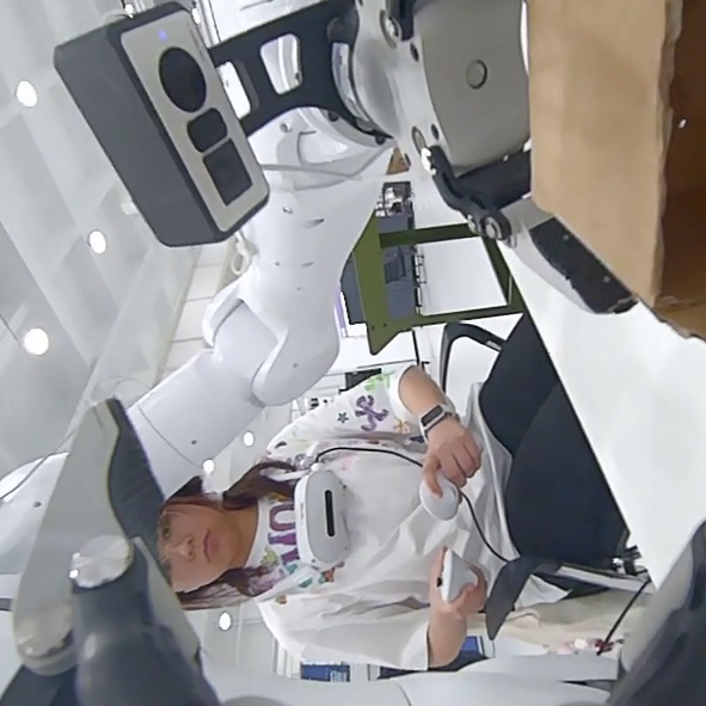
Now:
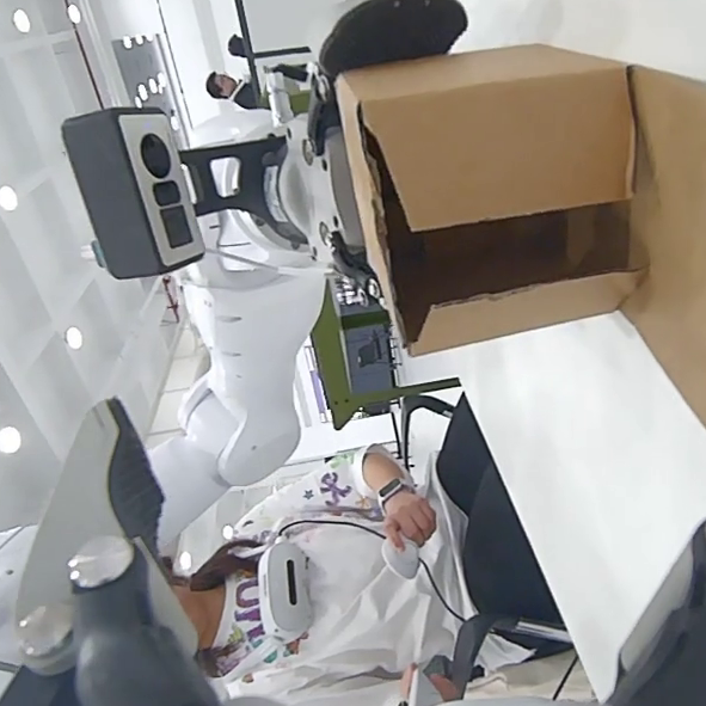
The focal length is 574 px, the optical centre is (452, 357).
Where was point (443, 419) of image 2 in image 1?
[490, 351]
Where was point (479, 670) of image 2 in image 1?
[514, 608]
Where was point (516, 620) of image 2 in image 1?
[559, 564]
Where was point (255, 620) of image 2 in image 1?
[289, 544]
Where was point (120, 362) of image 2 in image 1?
[142, 268]
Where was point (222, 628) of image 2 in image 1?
[255, 550]
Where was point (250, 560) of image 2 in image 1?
[284, 485]
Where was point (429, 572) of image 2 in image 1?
[471, 507]
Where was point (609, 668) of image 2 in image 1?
out of view
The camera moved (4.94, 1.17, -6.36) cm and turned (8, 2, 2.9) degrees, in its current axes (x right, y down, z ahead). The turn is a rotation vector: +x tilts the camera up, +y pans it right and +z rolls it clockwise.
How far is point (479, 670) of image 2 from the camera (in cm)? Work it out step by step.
In image 1: (514, 608)
Lens distortion: too large to triangulate
Depth ≈ 89.8 cm
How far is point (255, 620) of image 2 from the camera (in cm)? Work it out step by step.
In image 1: (289, 544)
Lens distortion: too large to triangulate
Depth ≈ 93.6 cm
